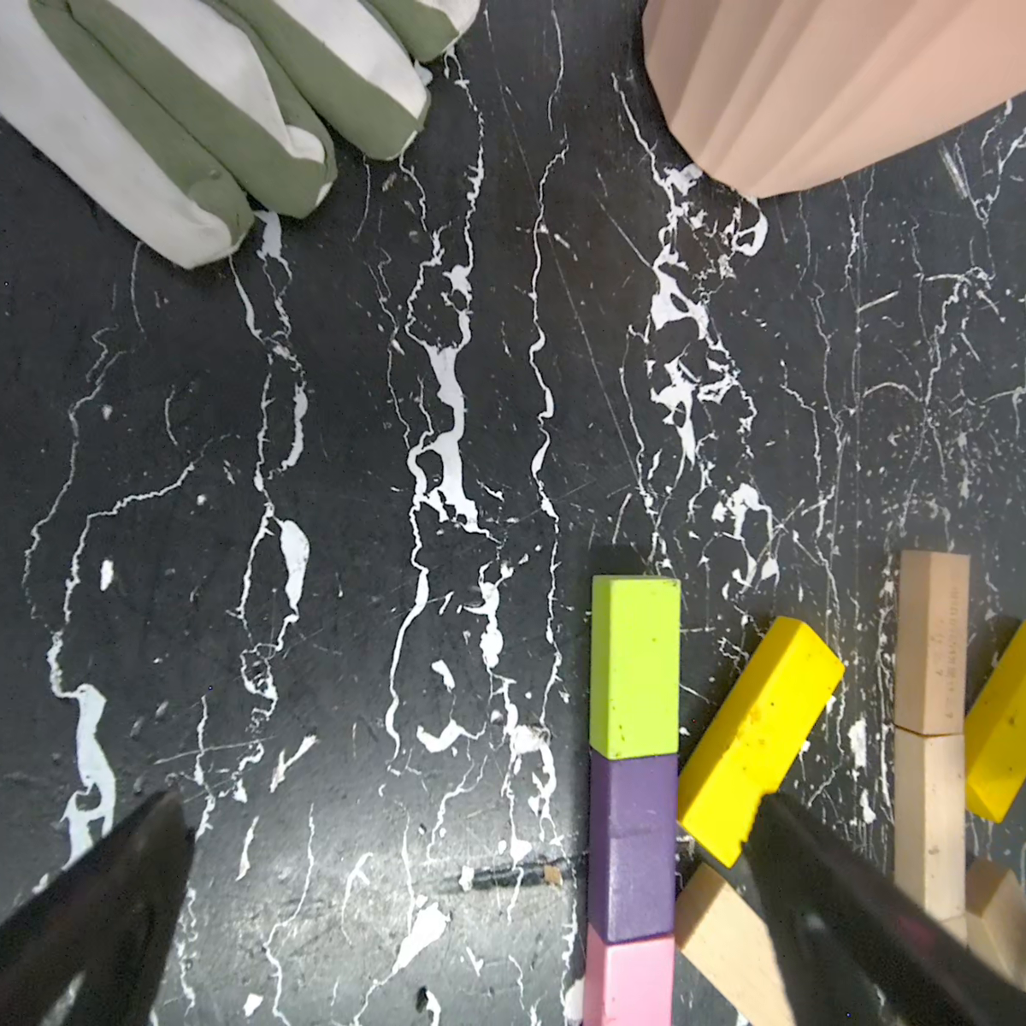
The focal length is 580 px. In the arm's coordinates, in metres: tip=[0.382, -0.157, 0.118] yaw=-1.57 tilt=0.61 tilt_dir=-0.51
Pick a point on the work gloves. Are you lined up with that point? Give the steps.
Work gloves: at (173, 116)
Spot straight below the gripper: (380, 676)
Error right in the picture ≈ -0.066 m
Error up in the picture ≈ 0.166 m
Picture right, in the arm's axes = (cos(yaw), sin(yaw)) = (cos(-1.57), sin(-1.57)) = (0.001, -1.000)
Picture up, in the arm's axes = (-sin(yaw), cos(yaw)) = (1.000, 0.001)
Move = error right × picture right + error up × picture up = -0.066 × (0.001, -1.000) + 0.166 × (1.000, 0.001) = (0.166, 0.066) m
Target = tip + move = (0.382, -0.157) + (0.166, 0.066) = (0.548, -0.091) m
Length of the move = √(0.166² + 0.066²) = 0.179 m
Lined up (within 0.02 m)? 0.179 ≥ 0.02, so no
